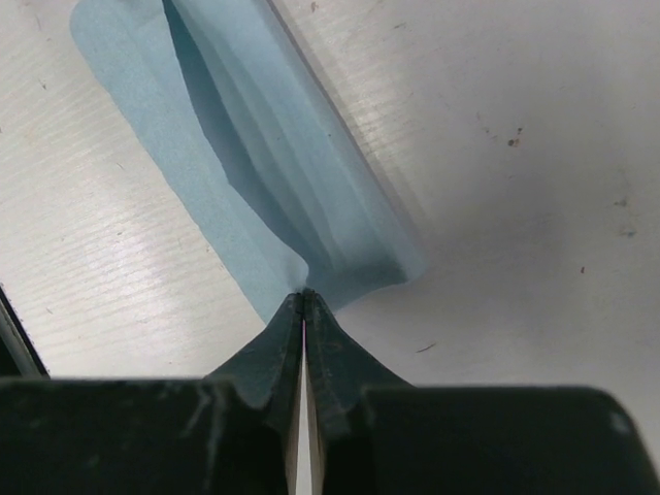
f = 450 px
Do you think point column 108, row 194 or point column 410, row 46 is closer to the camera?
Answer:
Looks like point column 410, row 46.
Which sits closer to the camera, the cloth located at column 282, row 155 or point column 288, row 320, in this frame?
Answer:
Point column 288, row 320, it seems.
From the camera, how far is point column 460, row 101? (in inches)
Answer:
5.2 in.
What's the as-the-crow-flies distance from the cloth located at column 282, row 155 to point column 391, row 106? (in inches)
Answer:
They're about 1.5 in apart.
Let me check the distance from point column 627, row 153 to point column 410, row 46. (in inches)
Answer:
About 2.7 in, straight-line.
